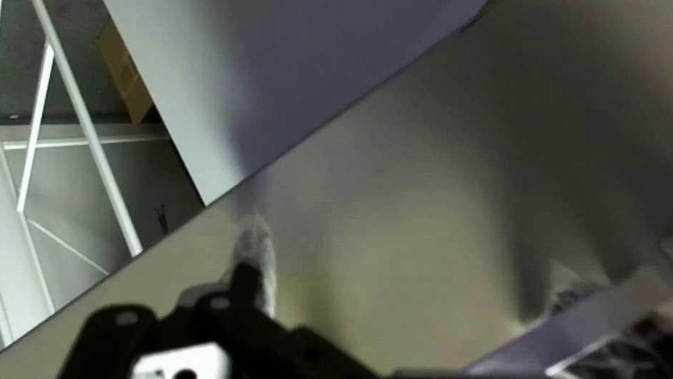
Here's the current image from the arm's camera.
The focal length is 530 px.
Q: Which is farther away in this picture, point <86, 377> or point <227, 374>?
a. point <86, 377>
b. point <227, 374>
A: b. point <227, 374>
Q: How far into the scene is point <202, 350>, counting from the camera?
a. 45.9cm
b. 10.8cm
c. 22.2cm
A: b. 10.8cm
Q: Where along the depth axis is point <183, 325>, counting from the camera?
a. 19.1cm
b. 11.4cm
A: b. 11.4cm
